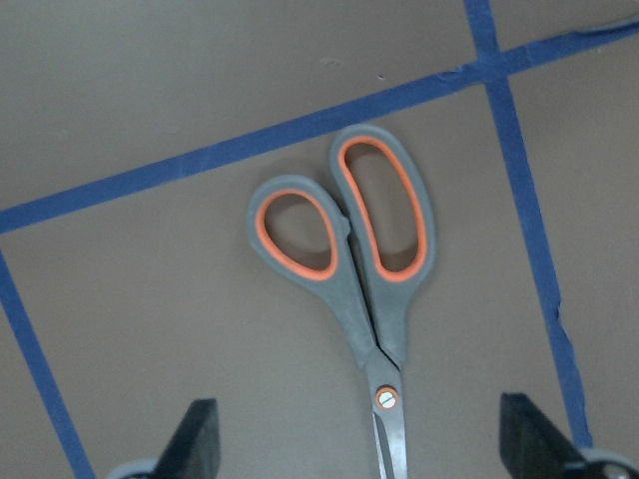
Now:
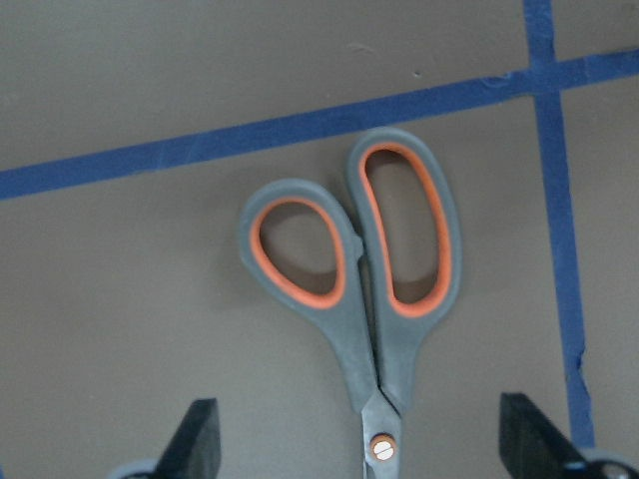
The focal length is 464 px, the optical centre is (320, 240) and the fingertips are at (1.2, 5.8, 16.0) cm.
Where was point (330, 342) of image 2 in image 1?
[331, 309]
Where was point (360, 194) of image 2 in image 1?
[343, 182]
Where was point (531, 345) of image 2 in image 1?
[511, 301]
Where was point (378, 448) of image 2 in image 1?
[383, 398]
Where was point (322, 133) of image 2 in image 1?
[308, 134]
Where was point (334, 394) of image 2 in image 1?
[340, 355]
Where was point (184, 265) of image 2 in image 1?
[206, 256]
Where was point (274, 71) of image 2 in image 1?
[263, 89]
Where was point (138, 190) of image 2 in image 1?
[165, 197]
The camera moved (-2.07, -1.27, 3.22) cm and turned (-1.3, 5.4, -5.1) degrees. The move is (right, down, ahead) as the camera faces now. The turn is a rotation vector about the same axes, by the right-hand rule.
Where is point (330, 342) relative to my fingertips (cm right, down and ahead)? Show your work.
Match in image 1: (331, 309)
Lens distortion: small
Without the rotation = (331, 309) rotated by (1.3, -5.4, 5.1) degrees = (282, 297)
Parallax in x = 282 − 330 = -48 px
Pixels from centre = 282 − 320 = -38 px
Depth = (focal length × move right − pixels from centre × move ahead) ÷ parallax = (464 × (-2.07) − (-38) × 3.22) ÷ (-48) = (-960.48 − (-122.36)) ÷ (-48) = -838.12 ÷ (-48) = 17.5 cm
Right of the camera = (x − centre x) × depth ÷ focal length = (330 − 320) × 17.5 ÷ 464 = 0.4 cm
Down from the camera = (y − centre y) × depth ÷ focal length = (342 − 240) × 17.5 ÷ 464 = 3.8 cm
From the fingertips = (right, down, depth) − fingertips = (0.4, 3.8, 17.5) − (1.2, 5.8, 16.0) = (-0.8, -2.0, 1.5) cm
Would the fingertips close on that exact spot? no
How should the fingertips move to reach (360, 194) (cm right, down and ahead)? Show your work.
Match in image 1: (343, 182)
Lens distortion: small
Without the rotation = (343, 182) rotated by (1.3, -5.4, 5.1) degrees = (305, 172)
Parallax in x = 305 − 360 = -55 px
Pixels from centre = 305 − 320 = -15 px
Depth = (focal length × move right − pixels from centre × move ahead) ÷ parallax = (464 × (-2.07) − (-15) × 3.22) ÷ (-55) = (-960.48 − (-48.3)) ÷ (-55) = -912.18 ÷ (-55) = 16.6 cm
Right of the camera = (x − centre x) × depth ÷ focal length = (360 − 320) × 16.6 ÷ 464 = 1.4 cm
Down from the camera = (y − centre y) × depth ÷ focal length = (194 − 240) × 16.6 ÷ 464 = -1.6 cm
From the fingertips = (right, down, depth) − fingertips = (1.4, -1.6, 16.6) − (1.2, 5.8, 16.0) = (0.2, -7.4, 0.6) cm
Would the fingertips close on that exact spot? no
